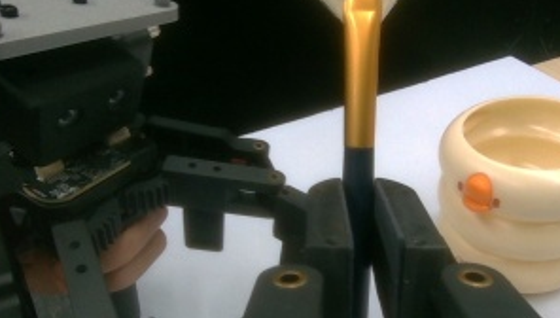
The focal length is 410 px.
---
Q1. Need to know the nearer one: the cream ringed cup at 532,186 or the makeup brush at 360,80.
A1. The makeup brush

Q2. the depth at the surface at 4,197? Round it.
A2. Around 15 centimetres

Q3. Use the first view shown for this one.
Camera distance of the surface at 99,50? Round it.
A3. Around 16 centimetres

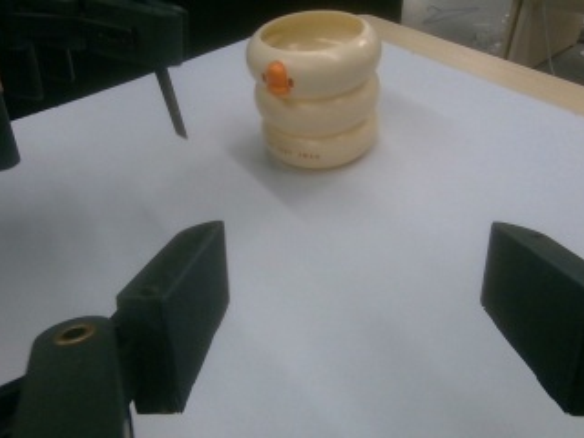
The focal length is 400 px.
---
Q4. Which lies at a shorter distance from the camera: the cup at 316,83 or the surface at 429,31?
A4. The cup at 316,83

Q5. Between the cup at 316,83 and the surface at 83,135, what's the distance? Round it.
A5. Around 27 centimetres

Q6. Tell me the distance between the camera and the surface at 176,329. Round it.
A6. Around 7 centimetres

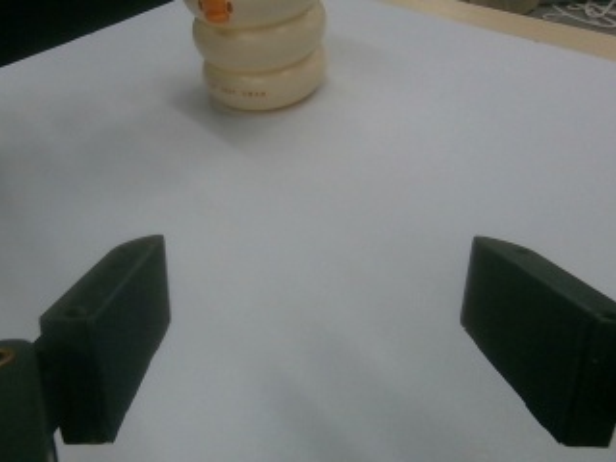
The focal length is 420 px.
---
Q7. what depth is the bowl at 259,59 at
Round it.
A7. Around 29 centimetres

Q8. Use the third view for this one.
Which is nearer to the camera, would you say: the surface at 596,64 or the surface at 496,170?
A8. The surface at 496,170

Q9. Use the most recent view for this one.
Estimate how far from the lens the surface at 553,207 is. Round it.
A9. Around 25 centimetres

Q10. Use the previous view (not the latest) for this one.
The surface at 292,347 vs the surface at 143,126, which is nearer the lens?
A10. The surface at 292,347

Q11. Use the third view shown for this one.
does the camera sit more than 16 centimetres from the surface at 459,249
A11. Yep

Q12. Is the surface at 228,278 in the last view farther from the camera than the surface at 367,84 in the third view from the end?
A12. Yep

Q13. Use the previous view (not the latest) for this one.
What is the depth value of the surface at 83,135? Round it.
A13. Around 41 centimetres

